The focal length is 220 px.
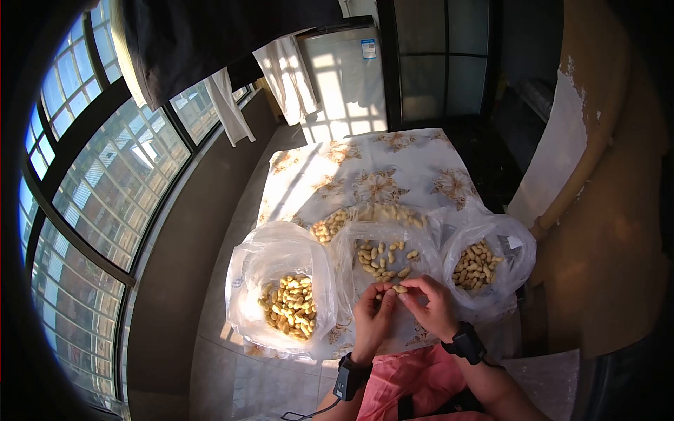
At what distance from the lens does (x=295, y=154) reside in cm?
71.1

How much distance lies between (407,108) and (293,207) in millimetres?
1007

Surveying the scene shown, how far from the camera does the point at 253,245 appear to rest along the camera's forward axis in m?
0.305

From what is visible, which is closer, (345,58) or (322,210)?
(322,210)

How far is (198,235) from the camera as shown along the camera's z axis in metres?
0.988

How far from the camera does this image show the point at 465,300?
0.301m

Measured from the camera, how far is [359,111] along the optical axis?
45.24 inches

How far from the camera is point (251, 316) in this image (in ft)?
1.198

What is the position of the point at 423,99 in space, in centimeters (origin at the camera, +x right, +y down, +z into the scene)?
(45.7, -65.6, 114.7)

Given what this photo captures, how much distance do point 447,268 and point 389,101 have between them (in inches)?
43.55

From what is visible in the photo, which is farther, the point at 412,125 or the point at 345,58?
the point at 412,125

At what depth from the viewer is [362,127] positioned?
1.221m

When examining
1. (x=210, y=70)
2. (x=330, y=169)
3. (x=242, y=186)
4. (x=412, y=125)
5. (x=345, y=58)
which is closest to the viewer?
(x=210, y=70)

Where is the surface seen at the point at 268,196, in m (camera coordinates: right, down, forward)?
(-0.241, -0.030, 0.612)

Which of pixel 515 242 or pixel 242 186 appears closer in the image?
pixel 515 242

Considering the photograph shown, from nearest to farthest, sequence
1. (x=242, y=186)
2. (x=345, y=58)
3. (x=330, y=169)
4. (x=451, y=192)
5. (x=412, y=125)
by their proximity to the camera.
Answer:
1. (x=451, y=192)
2. (x=330, y=169)
3. (x=345, y=58)
4. (x=412, y=125)
5. (x=242, y=186)

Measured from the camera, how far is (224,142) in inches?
49.04

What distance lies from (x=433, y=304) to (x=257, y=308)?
34.3 cm

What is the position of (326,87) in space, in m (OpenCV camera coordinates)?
(-0.120, -0.642, 1.034)

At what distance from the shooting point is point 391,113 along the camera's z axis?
3.990 ft

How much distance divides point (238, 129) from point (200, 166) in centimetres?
37.2

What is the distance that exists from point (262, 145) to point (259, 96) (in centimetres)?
50.0

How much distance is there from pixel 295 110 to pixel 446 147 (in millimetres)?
781
